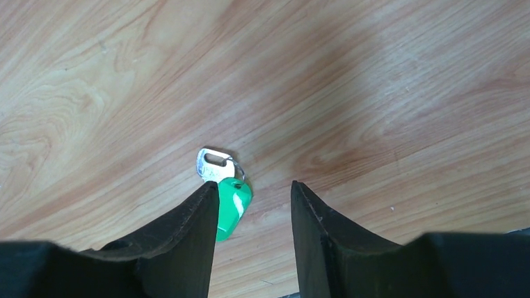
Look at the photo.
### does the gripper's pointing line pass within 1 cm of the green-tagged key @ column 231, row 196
no

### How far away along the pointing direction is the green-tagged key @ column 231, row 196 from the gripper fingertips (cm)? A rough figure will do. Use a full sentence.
In the gripper's forward direction, the gap from the tips to the green-tagged key @ column 231, row 196 measures 1 cm.

